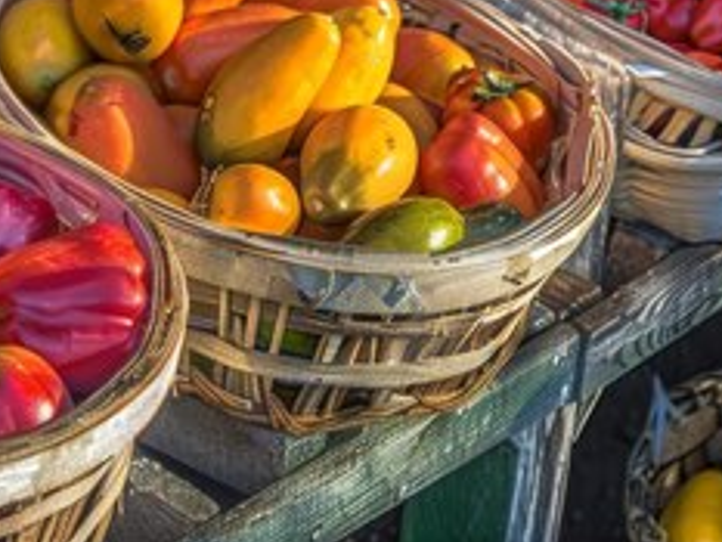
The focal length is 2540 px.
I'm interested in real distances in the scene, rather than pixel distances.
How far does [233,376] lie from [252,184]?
0.21m

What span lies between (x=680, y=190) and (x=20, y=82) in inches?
36.5

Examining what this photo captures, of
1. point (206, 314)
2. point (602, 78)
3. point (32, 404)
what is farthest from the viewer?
point (602, 78)

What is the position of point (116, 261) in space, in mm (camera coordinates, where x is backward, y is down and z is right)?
(-2432, -9, -235)

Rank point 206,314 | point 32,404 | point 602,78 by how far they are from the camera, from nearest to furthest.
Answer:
point 32,404 < point 206,314 < point 602,78

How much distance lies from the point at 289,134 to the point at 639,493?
89cm

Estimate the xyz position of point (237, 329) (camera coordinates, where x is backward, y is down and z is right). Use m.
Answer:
(-2.68, 0.06, -0.13)

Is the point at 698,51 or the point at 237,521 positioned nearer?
the point at 237,521

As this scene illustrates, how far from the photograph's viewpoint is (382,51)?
9.64 feet

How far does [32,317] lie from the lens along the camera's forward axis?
7.84 feet

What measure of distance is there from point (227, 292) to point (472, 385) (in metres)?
0.39

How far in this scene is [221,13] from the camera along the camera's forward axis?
3016 millimetres

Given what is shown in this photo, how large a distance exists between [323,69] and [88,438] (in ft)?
2.54

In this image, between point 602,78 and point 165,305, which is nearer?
point 165,305

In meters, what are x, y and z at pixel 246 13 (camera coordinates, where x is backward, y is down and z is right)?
(-3.00, -0.30, -0.14)

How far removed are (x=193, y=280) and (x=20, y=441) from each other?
1.72ft

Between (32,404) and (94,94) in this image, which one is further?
(94,94)

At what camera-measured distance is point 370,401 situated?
278cm

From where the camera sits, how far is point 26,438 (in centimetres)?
217

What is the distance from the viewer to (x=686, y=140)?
334cm

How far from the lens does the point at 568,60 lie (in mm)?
3123

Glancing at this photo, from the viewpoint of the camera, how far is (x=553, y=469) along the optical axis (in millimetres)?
3400

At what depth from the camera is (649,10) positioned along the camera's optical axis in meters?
3.47
